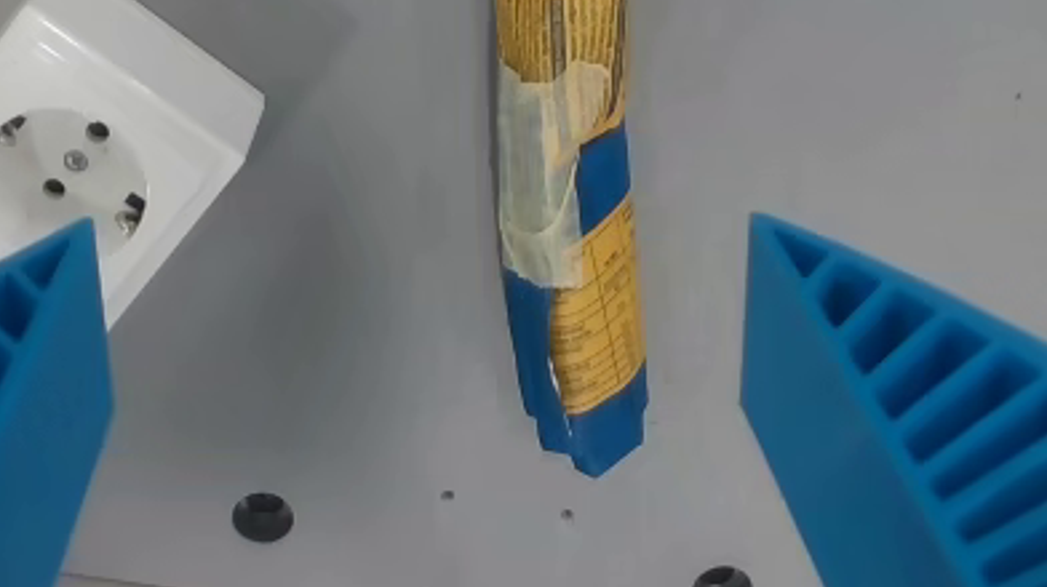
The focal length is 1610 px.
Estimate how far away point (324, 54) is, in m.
0.417
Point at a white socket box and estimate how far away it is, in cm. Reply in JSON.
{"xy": [81, 142], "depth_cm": 39.0}
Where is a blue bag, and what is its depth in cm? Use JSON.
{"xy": [567, 177], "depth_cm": 39.7}
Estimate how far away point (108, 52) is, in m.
0.375
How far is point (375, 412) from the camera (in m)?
0.464
